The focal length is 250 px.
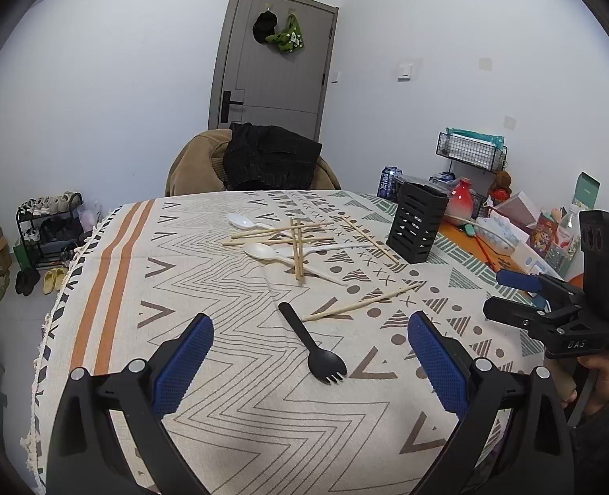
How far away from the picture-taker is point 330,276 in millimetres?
323

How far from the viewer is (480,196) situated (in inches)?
28.62

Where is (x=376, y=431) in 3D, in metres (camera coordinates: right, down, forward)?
(0.055, 0.145, 0.146)

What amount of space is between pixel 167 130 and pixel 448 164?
1713mm

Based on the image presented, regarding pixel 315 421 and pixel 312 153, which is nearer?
pixel 315 421

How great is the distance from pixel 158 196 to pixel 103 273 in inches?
62.11

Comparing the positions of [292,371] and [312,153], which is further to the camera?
[312,153]

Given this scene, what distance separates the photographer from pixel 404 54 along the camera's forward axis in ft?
3.161

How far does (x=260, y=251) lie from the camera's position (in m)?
0.350

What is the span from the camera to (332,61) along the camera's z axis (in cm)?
153.7

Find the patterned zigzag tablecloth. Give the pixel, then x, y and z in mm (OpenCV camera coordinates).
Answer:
(159,278), at (-184, 39, 269)

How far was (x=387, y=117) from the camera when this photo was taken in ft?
3.956

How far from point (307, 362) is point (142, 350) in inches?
6.19

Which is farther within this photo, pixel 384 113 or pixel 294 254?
pixel 384 113

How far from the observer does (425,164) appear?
1053 millimetres

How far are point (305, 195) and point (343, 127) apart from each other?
3.984 ft

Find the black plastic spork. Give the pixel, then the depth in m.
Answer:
(312, 347), 0.217 m

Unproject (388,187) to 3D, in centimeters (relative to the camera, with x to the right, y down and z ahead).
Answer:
(24.1, -17.4, 66.2)

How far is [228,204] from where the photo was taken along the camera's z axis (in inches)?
19.89
